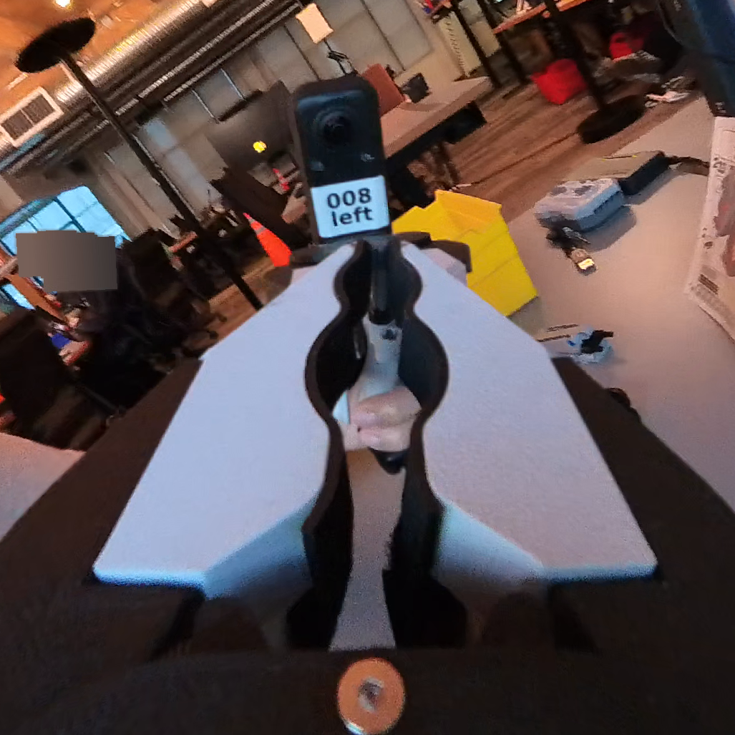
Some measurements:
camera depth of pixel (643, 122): 112.5 in.
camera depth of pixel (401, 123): 80.2 in.
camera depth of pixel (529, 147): 146.3 in.
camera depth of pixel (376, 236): 12.4 in.
